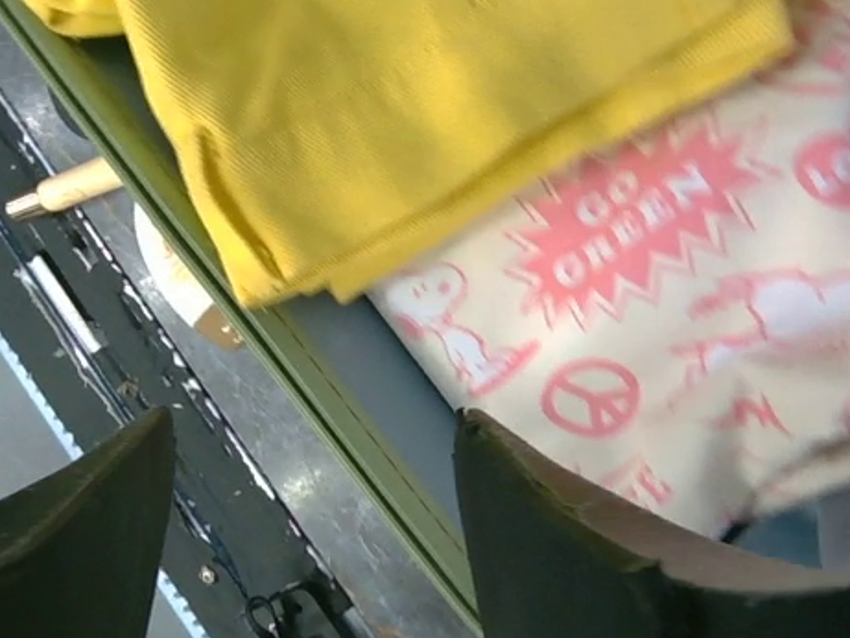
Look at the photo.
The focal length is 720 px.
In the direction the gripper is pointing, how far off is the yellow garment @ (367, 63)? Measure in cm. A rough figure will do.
Around 14 cm.

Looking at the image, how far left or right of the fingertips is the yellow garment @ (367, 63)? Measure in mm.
18 mm to the right.

